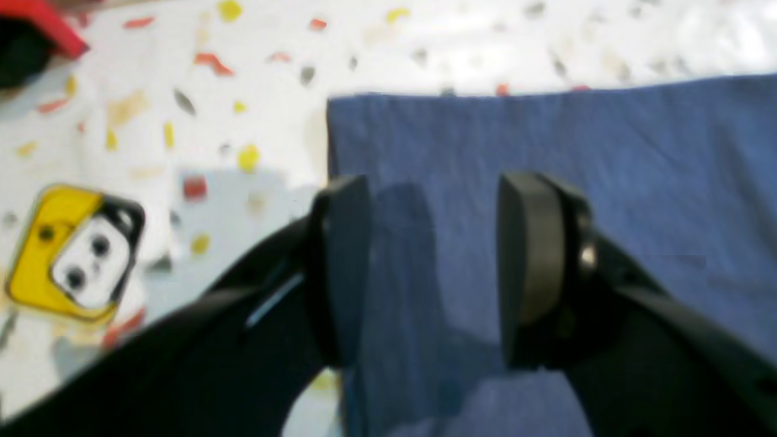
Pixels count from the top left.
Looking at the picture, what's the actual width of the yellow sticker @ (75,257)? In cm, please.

Something like 4.7 centimeters.

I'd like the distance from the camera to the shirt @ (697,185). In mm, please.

Estimated at 209 millimeters.

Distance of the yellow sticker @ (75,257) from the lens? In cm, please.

About 18.7 centimeters.

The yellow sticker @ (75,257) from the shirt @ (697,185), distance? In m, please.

About 0.271 meters, straight-line.

